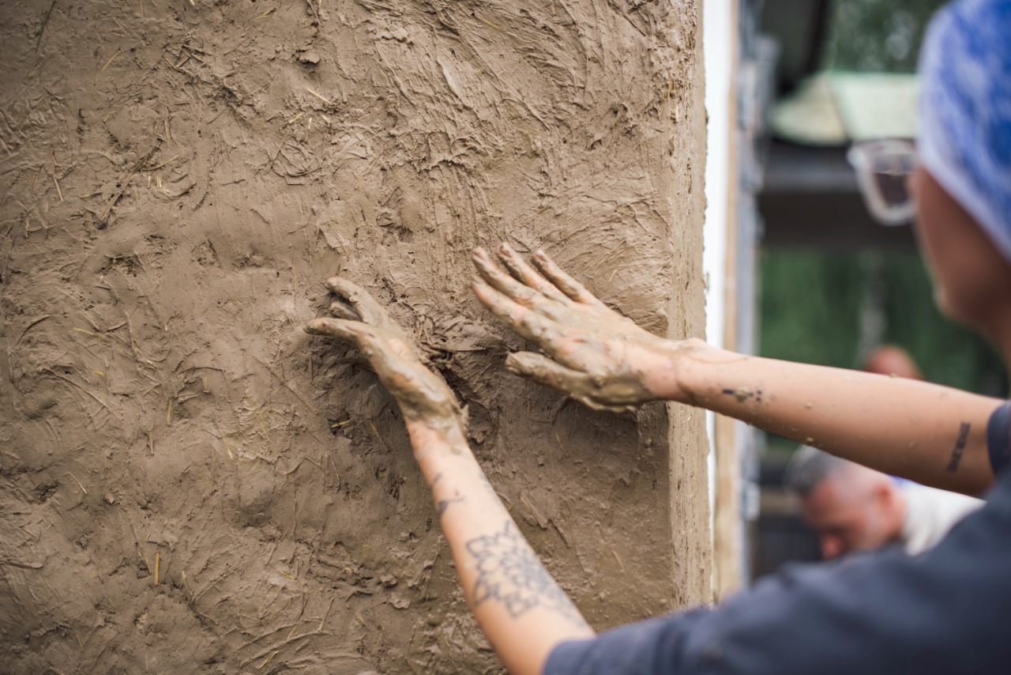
From this vantage point, how far off is the eyeglasses? Answer: Seen from the camera, the eyeglasses lies at a depth of 63.4 centimetres.
